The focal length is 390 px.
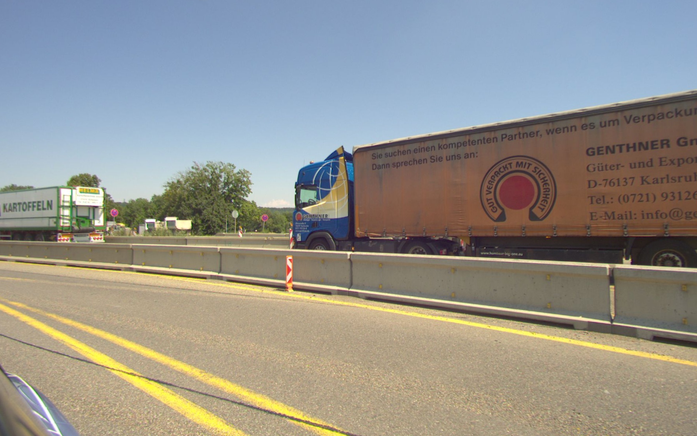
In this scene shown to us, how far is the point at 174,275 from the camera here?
10.7 metres

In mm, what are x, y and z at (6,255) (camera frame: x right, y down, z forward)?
(-13499, 1441, 15673)

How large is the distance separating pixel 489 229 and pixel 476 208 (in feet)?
2.12

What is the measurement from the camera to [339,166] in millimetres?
13134

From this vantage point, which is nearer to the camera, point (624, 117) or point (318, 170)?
point (624, 117)

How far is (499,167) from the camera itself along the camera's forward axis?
10036 mm

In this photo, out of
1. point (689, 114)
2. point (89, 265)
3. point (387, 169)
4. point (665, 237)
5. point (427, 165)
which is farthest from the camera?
point (89, 265)

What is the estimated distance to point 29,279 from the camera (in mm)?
10323

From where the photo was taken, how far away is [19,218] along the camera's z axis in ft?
77.6

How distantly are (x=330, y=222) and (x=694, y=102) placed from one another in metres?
9.61

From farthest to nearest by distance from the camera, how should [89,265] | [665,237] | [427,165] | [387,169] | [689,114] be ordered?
[89,265] > [387,169] > [427,165] > [665,237] > [689,114]

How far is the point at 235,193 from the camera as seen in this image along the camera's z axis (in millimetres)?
80210

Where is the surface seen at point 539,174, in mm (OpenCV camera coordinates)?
(4672, -1046, 9488)

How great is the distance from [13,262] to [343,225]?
13306 mm

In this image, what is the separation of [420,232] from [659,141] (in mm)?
5849

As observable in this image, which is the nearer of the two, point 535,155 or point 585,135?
point 585,135

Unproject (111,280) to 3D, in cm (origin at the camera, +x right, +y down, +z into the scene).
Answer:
(-581, 150, 972)

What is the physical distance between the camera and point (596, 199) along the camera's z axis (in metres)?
8.76

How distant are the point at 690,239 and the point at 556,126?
3605 mm

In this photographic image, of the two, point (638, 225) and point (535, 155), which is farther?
point (535, 155)

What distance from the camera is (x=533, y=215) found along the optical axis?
374 inches

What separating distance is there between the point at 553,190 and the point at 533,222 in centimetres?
86

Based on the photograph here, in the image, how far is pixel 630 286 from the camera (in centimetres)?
453
